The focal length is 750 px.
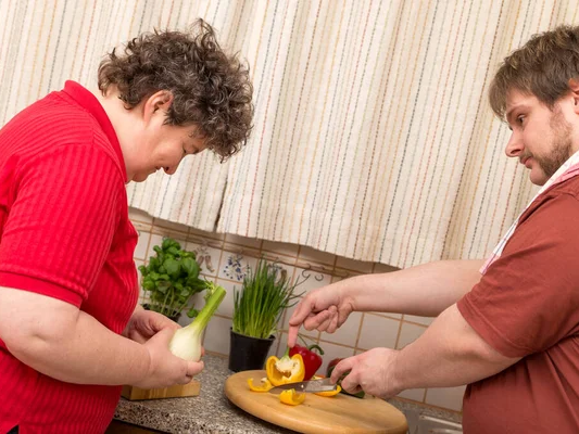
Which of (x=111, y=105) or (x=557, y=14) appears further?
(x=557, y=14)

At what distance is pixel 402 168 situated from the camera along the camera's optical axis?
81.7 inches

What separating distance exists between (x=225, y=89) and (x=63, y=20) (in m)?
1.05

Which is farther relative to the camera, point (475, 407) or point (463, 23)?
point (463, 23)

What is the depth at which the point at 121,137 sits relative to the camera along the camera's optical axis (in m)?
1.19

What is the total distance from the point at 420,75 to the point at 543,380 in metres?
1.08

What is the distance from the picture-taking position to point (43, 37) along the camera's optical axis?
6.84 ft

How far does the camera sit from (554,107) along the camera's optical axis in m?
1.33

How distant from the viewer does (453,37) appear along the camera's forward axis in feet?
6.70

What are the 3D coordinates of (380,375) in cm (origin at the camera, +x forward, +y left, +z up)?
(143, -17, -30)

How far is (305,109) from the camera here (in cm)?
208

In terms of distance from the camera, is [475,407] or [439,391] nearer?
[475,407]

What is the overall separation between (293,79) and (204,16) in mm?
296

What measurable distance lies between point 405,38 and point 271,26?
37 centimetres

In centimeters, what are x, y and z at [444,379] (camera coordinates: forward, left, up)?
(128, -26, -28)

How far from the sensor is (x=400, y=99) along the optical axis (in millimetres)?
2074

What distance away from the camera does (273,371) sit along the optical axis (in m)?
1.79

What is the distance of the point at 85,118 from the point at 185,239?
1.12 m

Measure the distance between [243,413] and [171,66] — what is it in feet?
2.72

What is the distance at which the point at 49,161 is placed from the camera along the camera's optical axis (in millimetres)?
1004

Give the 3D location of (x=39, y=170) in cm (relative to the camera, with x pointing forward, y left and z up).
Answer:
(100, 34, 6)
